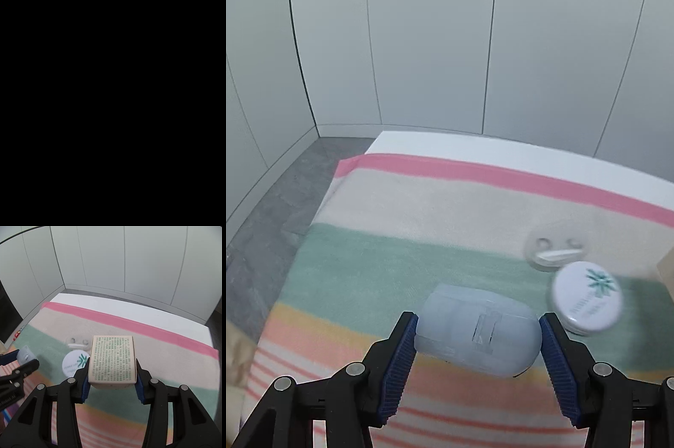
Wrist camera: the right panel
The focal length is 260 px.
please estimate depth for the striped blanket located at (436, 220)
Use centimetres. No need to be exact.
The camera is 22 centimetres from the striped blanket located at (436, 220).
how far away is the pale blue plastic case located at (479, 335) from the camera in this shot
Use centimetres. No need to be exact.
Approximately 11 centimetres.
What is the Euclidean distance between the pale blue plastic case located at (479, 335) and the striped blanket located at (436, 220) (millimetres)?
Just about 135 millimetres.
